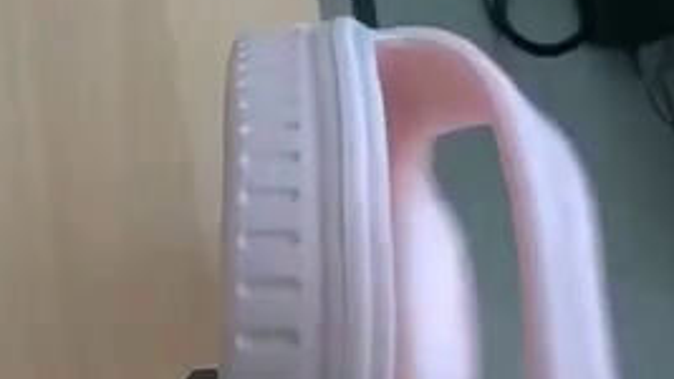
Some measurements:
The camera is separated from the spot at pixel (97,99) by 29 cm.
Weighing the spot at pixel (135,132) against the spot at pixel (569,16) for camera distance, the nearer is the spot at pixel (135,132).
Of the spot at pixel (208,147) and the spot at pixel (11,122), the one with the larger depth is the spot at pixel (208,147).
From the viewpoint of this photo, the spot at pixel (576,34) is 241 cm away.
The distance from the camera to the spot at pixel (183,92) is 31 cm.
